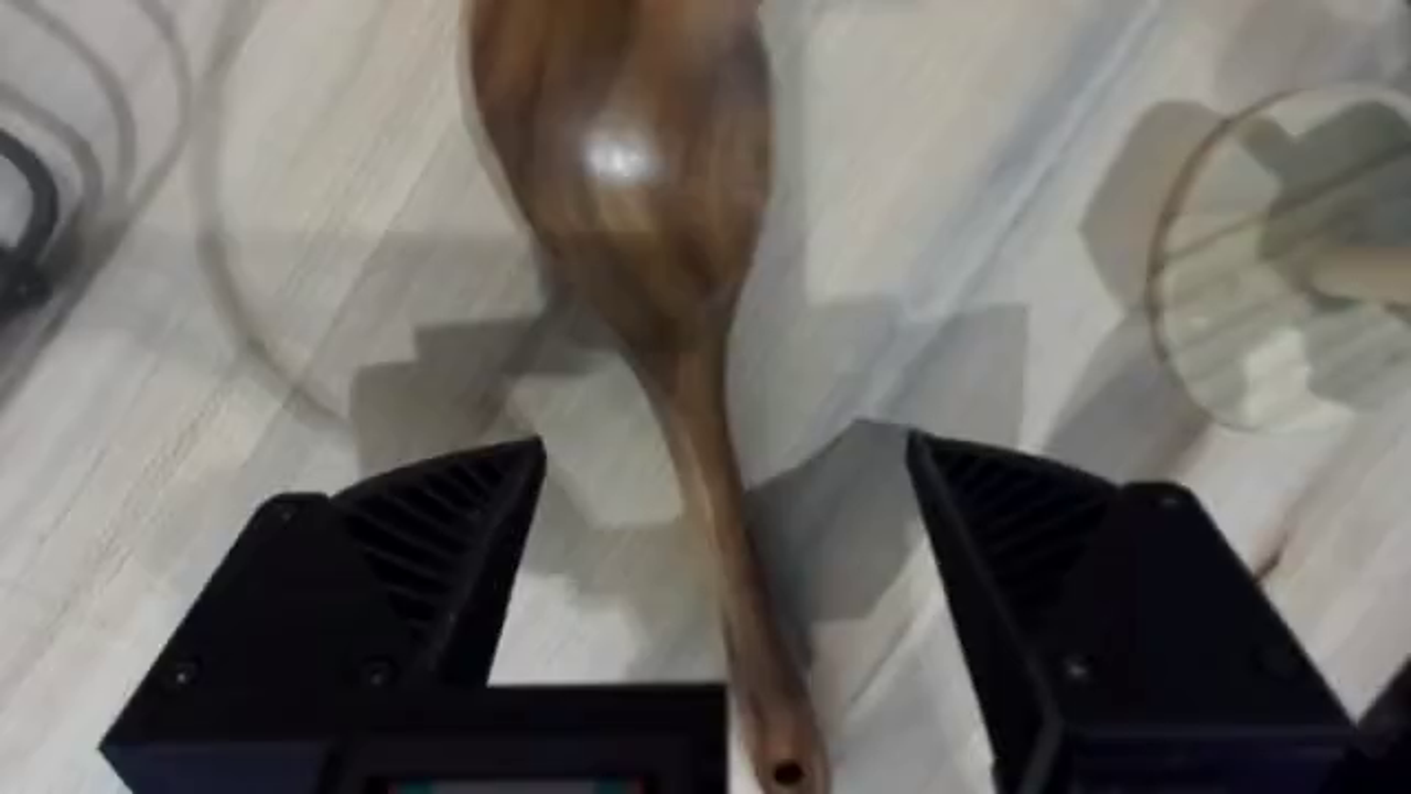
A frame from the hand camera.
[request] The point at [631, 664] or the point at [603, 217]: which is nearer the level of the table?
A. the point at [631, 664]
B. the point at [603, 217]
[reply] A
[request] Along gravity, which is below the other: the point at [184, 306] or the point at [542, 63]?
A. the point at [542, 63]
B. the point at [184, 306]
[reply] B
